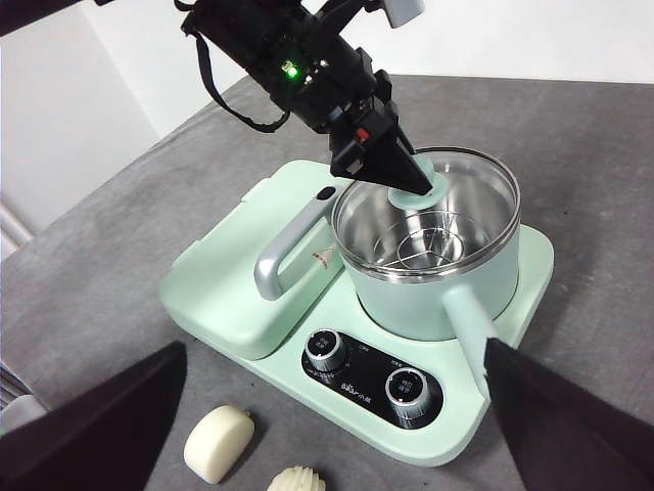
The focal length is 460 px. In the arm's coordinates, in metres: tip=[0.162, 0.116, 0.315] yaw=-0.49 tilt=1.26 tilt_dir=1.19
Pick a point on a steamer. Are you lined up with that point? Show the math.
Steamer: pixel (409, 297)
Spot straight below the gripper: below the image
Offset right in the image ≈ 0.008 m
Offset up in the image ≈ 0.173 m
Image right, in the arm's axes = (cos(yaw), sin(yaw)) = (cos(-0.49), sin(-0.49)) = (0.882, -0.471)
Image up, in the arm's axes = (-sin(yaw), cos(yaw)) = (0.471, 0.882)
Move = offset right × image right + offset up × image up = 0.008 × (0.882, -0.471) + 0.173 × (0.471, 0.882) = (0.089, 0.149) m
New position = tip + move = (0.162, 0.116) + (0.089, 0.149) = (0.251, 0.265) m
Length of the move = √(0.089² + 0.149²) = 0.174 m
Lined up (within 0.02 m)? 0.174 ≥ 0.02, so no
